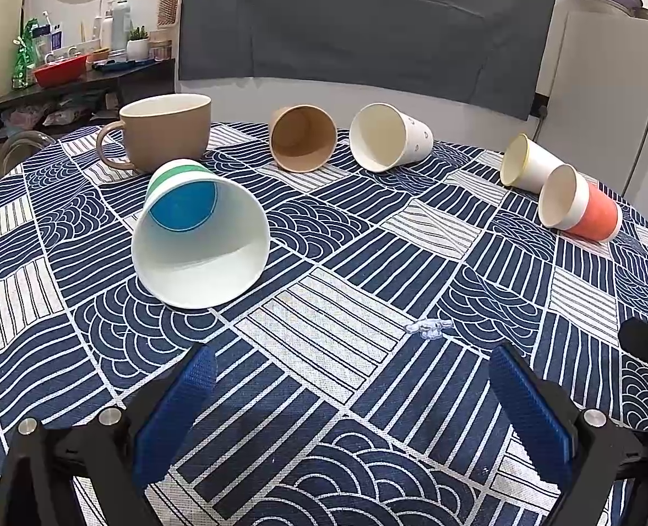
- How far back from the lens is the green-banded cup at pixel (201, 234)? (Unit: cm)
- Looks like 22.5 centimeters.
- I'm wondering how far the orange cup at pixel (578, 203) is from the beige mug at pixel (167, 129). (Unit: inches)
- I'd say 15.9 inches.
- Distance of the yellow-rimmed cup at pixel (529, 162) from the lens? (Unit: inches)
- Close to 13.5 inches.
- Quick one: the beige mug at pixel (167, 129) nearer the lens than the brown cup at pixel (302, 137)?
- yes
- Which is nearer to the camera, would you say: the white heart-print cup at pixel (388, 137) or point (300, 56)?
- Pretty sure it's the white heart-print cup at pixel (388, 137).
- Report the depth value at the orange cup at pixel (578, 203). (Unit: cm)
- 26.5 centimeters from the camera.
